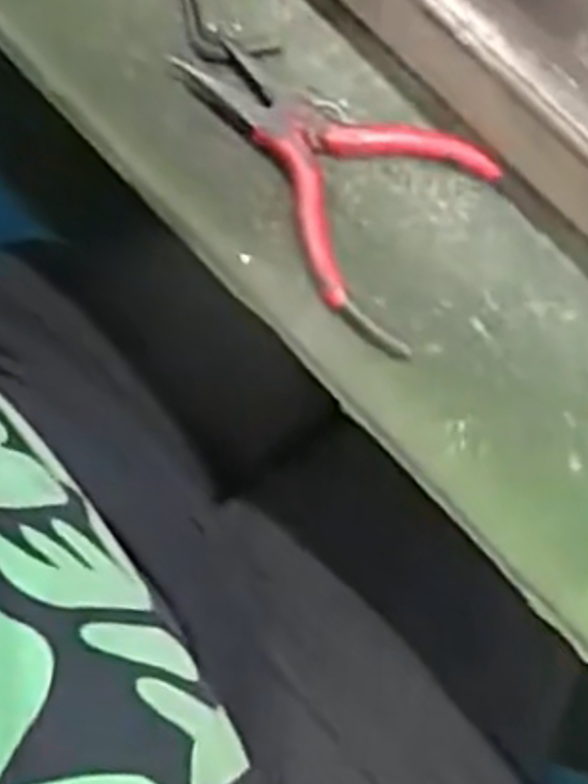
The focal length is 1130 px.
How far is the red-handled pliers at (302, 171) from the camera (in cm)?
35.9
